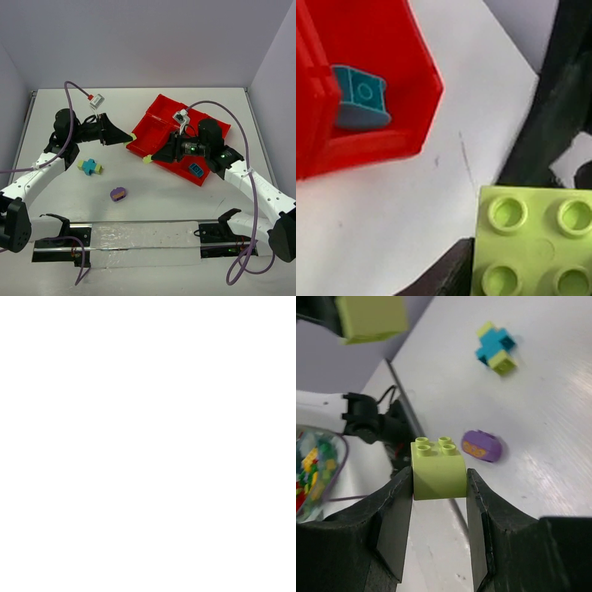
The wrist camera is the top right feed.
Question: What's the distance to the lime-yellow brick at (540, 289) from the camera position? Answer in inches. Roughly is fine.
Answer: 5in.

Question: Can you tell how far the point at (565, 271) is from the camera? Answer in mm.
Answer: 123mm.

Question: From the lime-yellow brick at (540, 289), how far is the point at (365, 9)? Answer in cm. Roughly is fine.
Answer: 42cm.

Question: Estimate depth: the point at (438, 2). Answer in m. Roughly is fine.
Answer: 0.68m.

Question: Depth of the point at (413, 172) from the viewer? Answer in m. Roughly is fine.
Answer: 0.54m.

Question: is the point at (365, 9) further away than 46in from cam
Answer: No.

